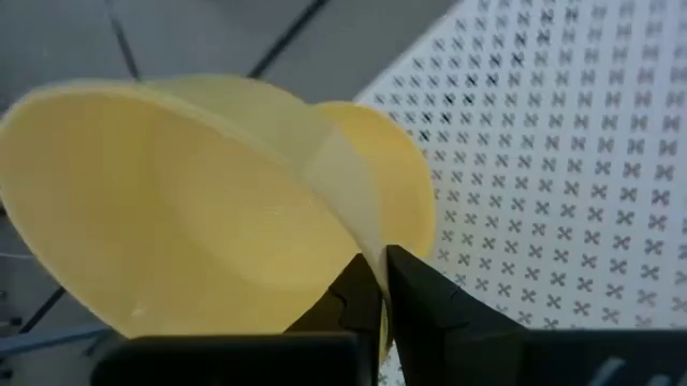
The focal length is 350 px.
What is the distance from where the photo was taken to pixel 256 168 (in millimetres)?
142

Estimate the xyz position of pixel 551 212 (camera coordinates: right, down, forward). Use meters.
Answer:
(0.106, 0.008, 0.178)

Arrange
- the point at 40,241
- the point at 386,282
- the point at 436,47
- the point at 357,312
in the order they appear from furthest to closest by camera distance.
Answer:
the point at 436,47 → the point at 40,241 → the point at 386,282 → the point at 357,312

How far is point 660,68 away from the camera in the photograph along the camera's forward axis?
164mm

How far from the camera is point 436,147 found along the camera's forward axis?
0.691ft

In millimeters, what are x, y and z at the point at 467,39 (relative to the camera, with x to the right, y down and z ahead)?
(72, -94, 205)

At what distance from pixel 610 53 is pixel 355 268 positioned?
0.181 metres

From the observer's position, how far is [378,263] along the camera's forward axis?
89 mm

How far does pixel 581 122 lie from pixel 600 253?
6.6 centimetres

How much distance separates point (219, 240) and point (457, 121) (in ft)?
0.485

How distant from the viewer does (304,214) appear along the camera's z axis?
14.9cm

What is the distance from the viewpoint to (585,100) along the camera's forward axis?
177mm

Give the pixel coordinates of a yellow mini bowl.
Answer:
(184,204)

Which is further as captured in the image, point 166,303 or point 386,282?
point 166,303

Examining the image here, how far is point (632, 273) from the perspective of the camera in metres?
0.160

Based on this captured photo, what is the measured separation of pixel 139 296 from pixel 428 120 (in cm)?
17.8

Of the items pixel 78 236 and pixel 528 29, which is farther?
pixel 528 29

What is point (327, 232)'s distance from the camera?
14.8 centimetres
